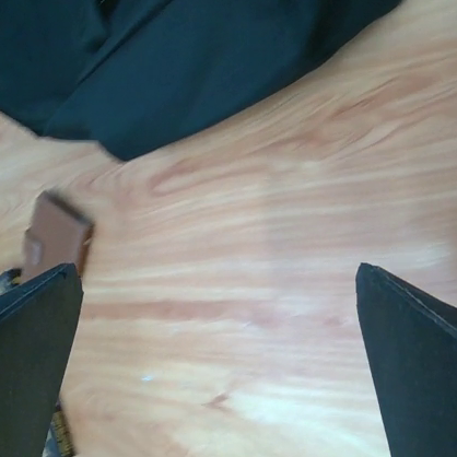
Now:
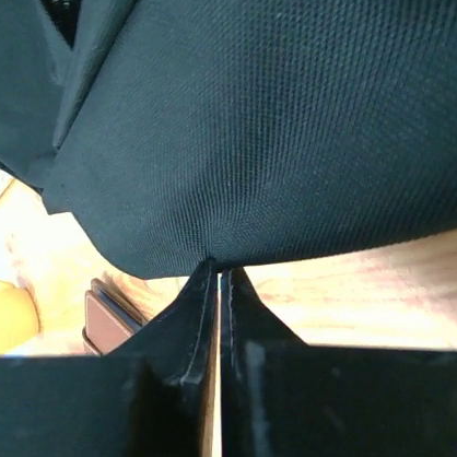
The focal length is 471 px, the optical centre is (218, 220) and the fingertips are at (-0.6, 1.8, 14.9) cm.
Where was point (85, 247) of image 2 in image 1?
[37, 171]
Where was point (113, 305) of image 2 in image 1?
[61, 208]
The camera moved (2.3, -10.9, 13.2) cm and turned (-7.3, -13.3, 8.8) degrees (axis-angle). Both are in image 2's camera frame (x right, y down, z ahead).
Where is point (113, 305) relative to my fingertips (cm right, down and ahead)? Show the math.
Match in image 1: (61, 208)
Lens distortion: small
Corrected for the turn = (61, 208) rotated by (7.3, 13.3, -8.8) degrees = (170, 165)
Disparity in y = 165 - 305 = -140 px
Pixels from centre = 165 - 220 = -55 px
Depth = (focal length * move down - pixels from centre * move ahead) / disparity = (471 * (-10.9) - (-55) * 13.2) / (-140) = (-5133.9 - (-726)) / (-140) = -4407.9 / (-140) = 31.5 cm
Right of the camera = (x - centre x) * depth / focal length = (113 - 218) * 31.5 / 471 = -7.0 cm
Down from the camera = (y - centre y) * depth / focal length = (305 - 220) * 31.5 / 471 = 5.7 cm
From the fingertips = (right, down, depth) - fingertips = (-7.0, 5.7, 31.5) - (-0.6, 1.8, 14.9) = (-6.4, 3.9, 16.6) cm
Between the fingers? no
